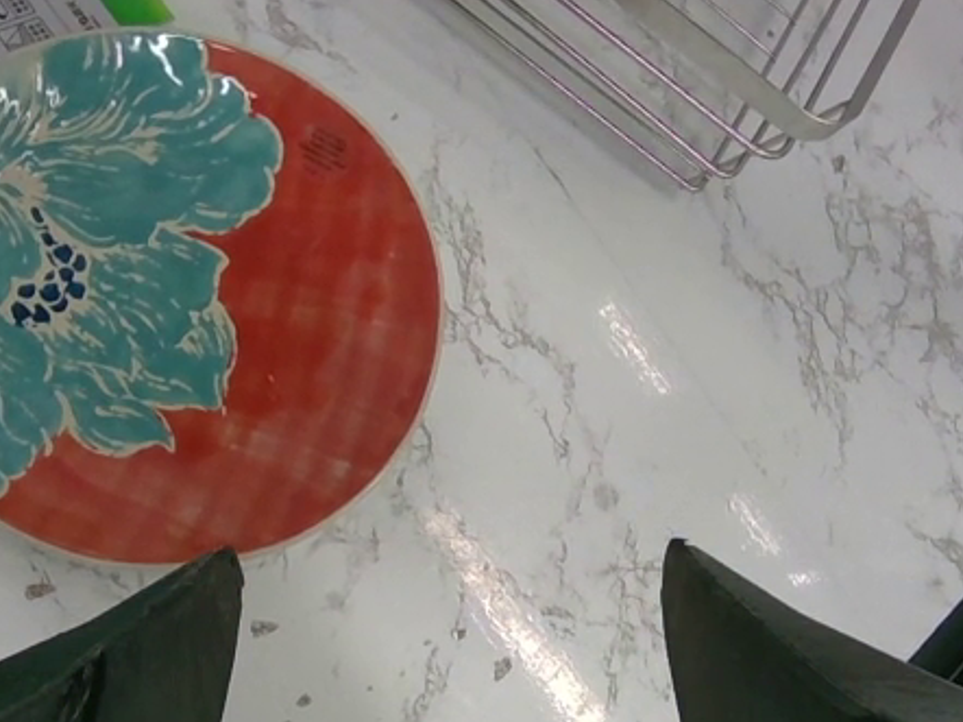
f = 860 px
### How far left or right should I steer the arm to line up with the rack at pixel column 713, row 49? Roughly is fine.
right: 10 centimeters

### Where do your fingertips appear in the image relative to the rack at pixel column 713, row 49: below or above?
below

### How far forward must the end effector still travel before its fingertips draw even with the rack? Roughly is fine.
around 24 centimeters

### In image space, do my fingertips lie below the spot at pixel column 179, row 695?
no

